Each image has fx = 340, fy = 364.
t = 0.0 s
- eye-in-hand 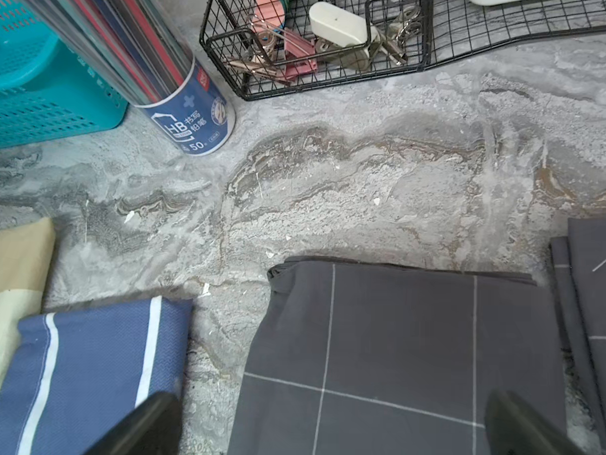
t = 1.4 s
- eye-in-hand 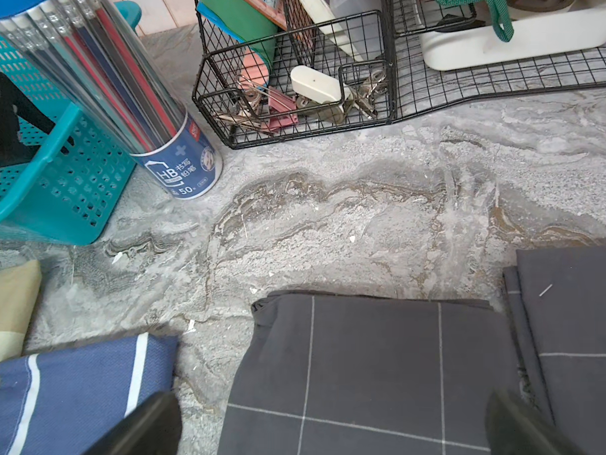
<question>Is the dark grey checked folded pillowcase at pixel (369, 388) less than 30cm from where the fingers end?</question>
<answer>yes</answer>
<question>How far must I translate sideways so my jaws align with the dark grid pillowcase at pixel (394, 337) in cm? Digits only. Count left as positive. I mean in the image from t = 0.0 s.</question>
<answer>-3.2</answer>
